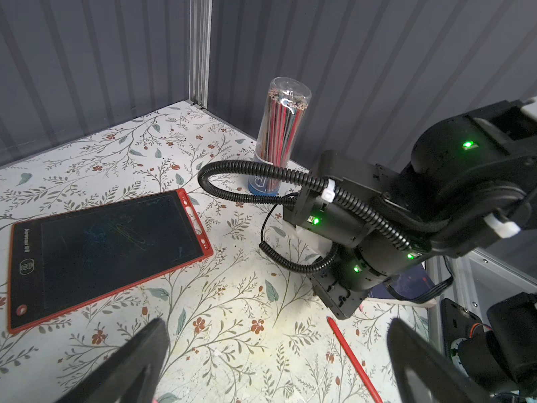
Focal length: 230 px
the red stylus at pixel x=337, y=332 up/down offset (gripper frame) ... Down 8.5 in.
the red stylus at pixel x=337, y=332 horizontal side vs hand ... Right.
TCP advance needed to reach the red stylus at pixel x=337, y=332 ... 5.8 in.
